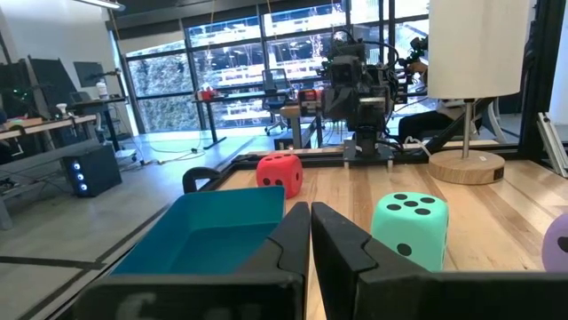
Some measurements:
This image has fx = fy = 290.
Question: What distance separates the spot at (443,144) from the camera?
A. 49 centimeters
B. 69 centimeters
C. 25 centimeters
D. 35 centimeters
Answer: B. 69 centimeters

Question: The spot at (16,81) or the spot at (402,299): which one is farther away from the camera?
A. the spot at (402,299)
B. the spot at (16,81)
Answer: B. the spot at (16,81)

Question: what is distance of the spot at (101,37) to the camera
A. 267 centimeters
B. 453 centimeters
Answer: B. 453 centimeters

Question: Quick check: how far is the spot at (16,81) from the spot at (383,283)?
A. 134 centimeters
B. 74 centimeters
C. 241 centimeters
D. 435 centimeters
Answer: D. 435 centimeters

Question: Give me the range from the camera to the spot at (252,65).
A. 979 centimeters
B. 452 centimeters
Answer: B. 452 centimeters

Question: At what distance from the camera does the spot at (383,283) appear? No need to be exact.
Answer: 5 centimeters

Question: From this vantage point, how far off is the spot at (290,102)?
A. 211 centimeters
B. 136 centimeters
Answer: A. 211 centimeters

